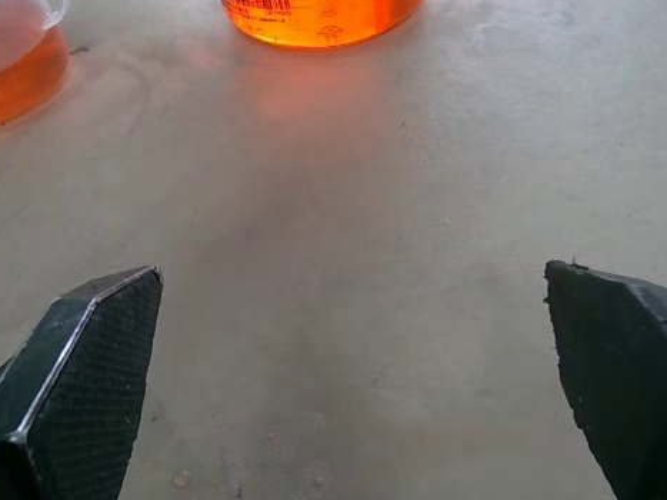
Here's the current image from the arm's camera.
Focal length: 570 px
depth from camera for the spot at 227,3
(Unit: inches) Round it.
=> Approximately 8 in.
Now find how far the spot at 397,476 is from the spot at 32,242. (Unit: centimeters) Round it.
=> Approximately 12 cm.
